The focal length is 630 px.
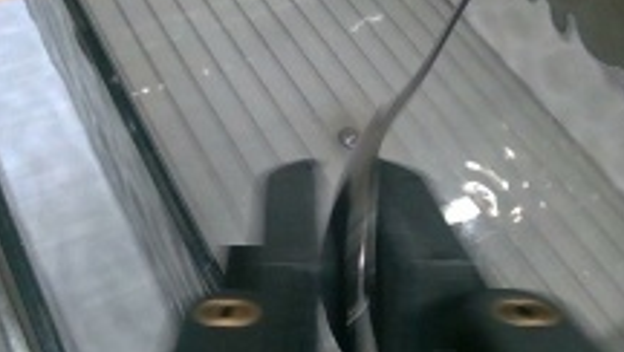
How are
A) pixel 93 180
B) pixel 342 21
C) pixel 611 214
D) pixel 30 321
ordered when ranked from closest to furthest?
pixel 30 321 → pixel 93 180 → pixel 611 214 → pixel 342 21

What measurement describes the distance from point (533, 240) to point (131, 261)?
0.123 metres

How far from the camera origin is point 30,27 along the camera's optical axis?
215 millimetres

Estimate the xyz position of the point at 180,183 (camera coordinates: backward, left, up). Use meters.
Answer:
(-0.192, 0.041, -0.002)

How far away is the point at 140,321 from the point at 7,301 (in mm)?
36

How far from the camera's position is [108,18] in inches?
8.80

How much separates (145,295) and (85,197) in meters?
0.037

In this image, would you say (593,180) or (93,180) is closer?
(93,180)

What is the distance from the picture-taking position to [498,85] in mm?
233

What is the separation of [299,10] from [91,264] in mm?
123

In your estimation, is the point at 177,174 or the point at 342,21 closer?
the point at 177,174

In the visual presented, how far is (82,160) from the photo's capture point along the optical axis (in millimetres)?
191

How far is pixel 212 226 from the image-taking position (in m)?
0.186

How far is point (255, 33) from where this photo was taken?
0.229 m

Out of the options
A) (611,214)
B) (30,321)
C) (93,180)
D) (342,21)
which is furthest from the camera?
(342,21)

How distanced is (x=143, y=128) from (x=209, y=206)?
0.081 metres

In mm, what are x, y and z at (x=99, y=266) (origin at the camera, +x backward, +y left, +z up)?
(-174, 60, -26)

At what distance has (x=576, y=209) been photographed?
0.209m

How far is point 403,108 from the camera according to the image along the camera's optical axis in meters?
0.219

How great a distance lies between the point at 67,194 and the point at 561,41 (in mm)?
175

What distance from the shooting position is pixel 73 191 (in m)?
0.185

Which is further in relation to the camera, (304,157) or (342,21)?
(342,21)

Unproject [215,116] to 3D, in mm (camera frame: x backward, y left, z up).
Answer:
(-207, 32, 20)
